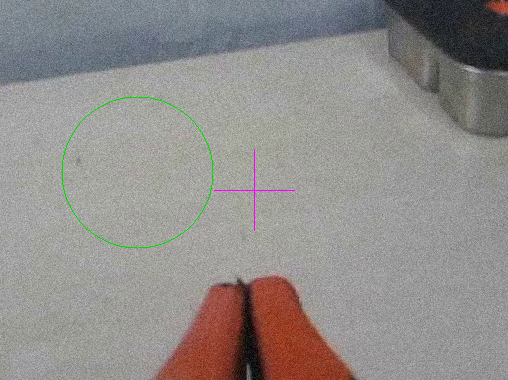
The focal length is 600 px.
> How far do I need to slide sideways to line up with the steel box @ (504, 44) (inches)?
right by 8.3
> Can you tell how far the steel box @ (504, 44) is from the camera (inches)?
19.2
